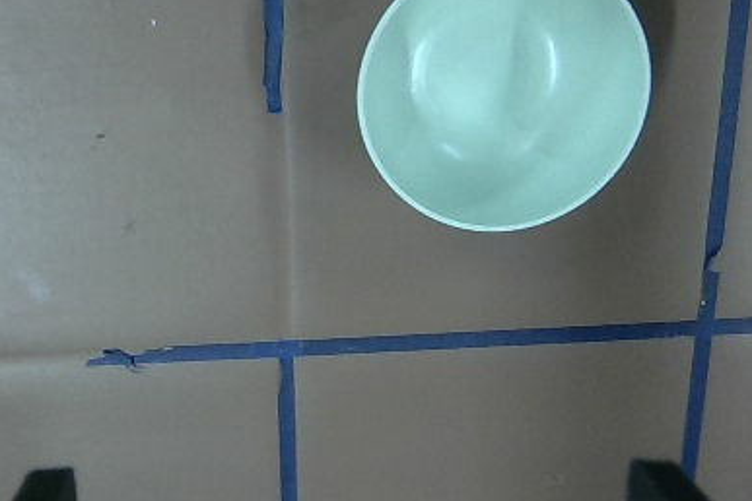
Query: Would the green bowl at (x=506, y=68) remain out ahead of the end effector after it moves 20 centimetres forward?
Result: yes
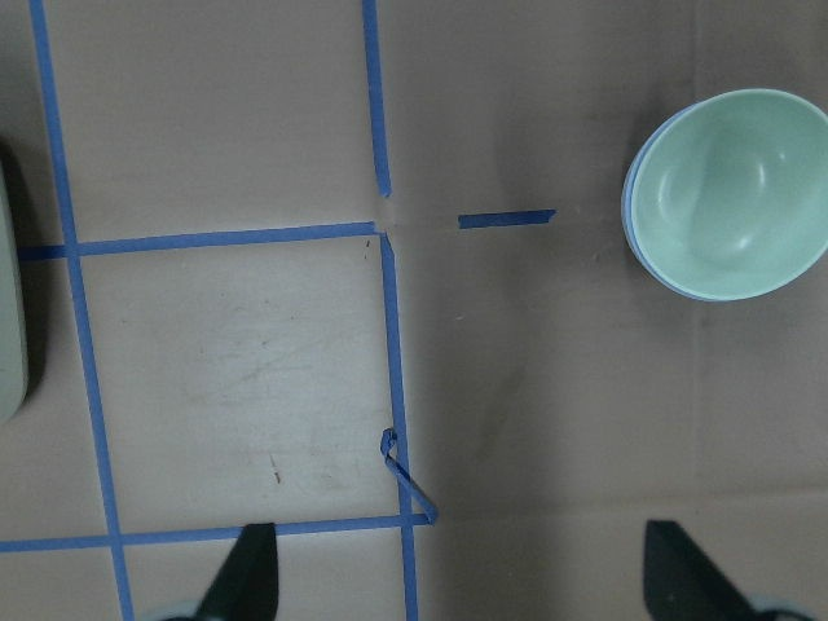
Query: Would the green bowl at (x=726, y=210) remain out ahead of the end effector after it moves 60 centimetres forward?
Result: no
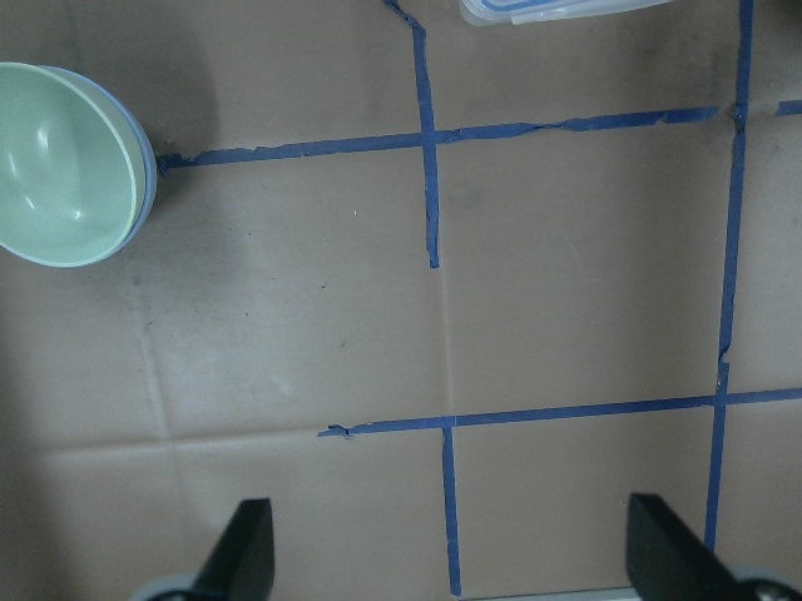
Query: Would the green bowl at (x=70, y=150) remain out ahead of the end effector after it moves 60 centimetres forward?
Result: no
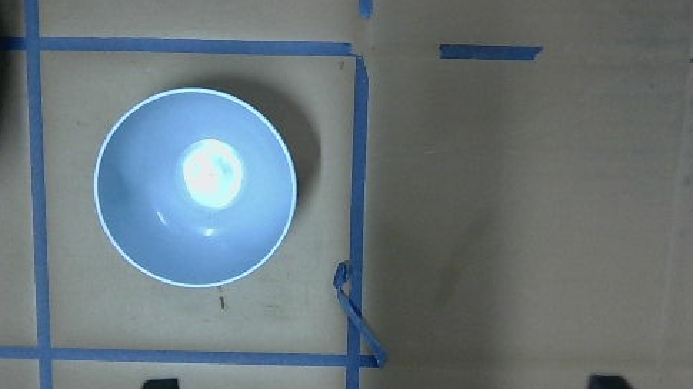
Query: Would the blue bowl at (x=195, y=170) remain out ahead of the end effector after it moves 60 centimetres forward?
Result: no
